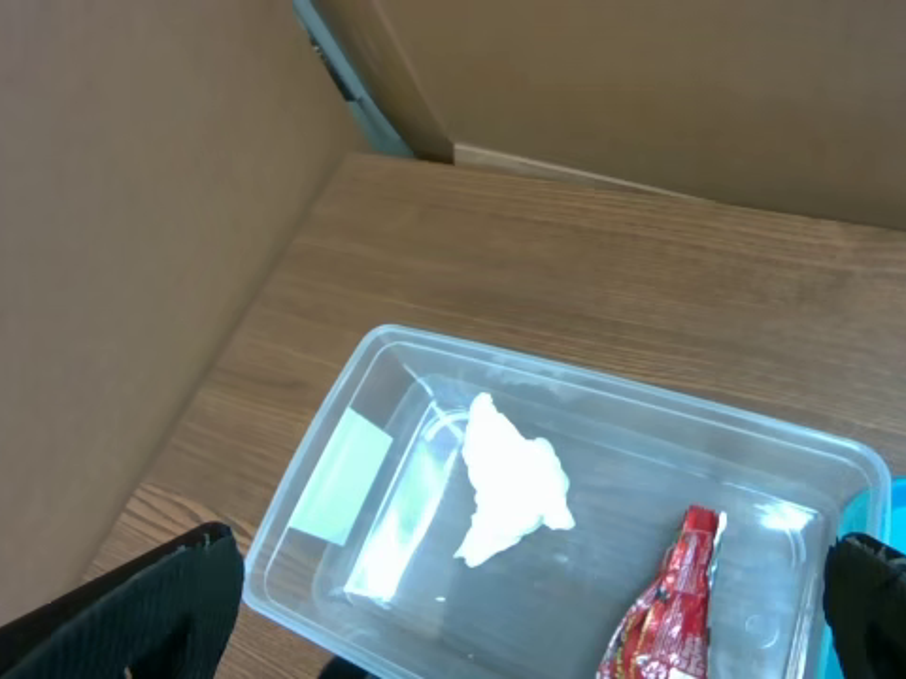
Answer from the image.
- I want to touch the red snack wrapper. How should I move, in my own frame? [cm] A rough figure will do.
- 7 cm right, 23 cm down, 16 cm forward
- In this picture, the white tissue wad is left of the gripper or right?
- Left
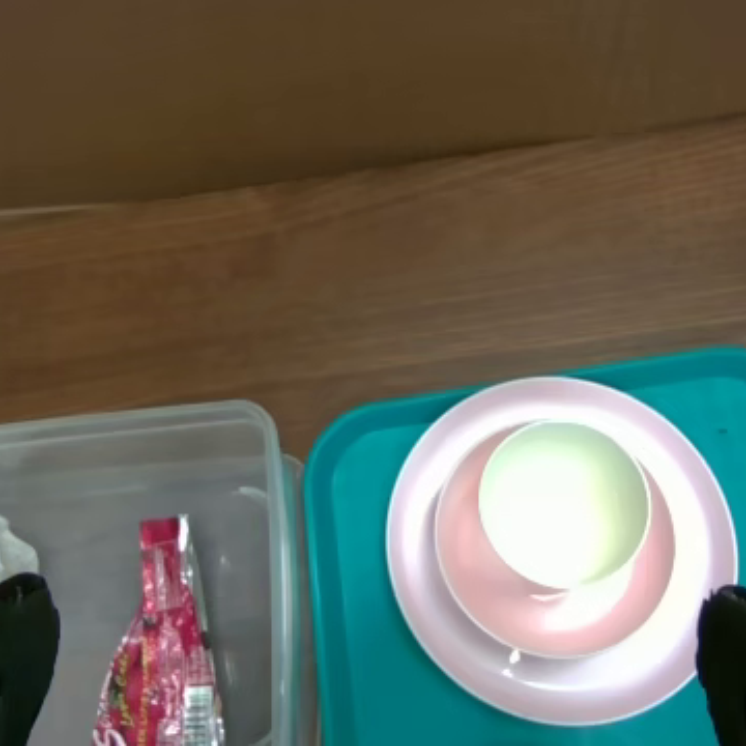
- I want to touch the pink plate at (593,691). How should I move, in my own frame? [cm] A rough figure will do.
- 11 cm right, 22 cm down, 17 cm forward
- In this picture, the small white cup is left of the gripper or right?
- Right
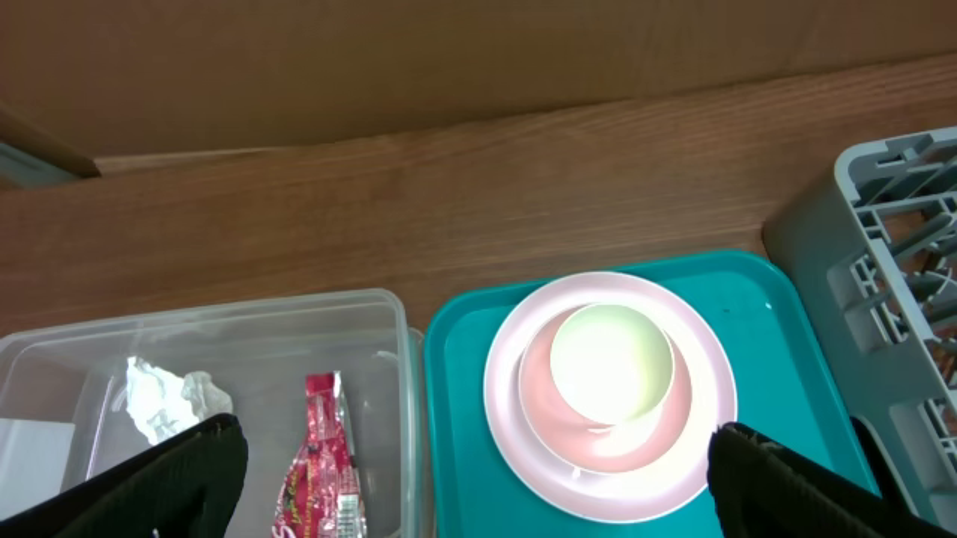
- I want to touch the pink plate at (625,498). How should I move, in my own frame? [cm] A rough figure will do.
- 10 cm right, 22 cm down, 17 cm forward
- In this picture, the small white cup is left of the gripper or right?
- Right
